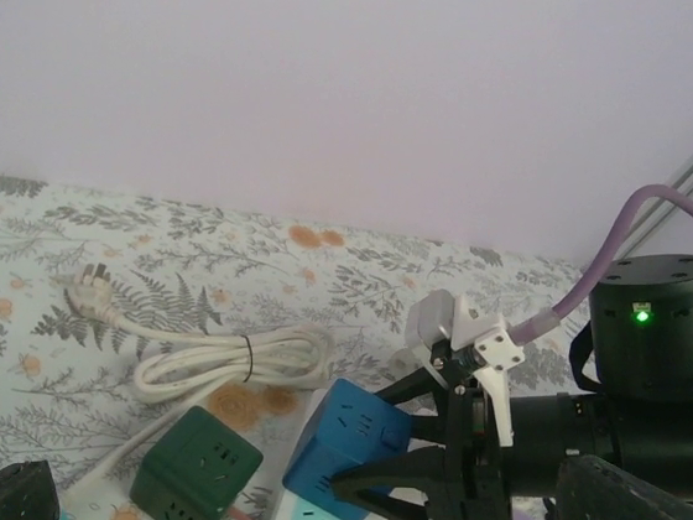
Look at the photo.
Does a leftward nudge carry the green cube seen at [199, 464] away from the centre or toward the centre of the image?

away from the centre

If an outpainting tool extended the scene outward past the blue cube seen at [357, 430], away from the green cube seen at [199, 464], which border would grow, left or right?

right

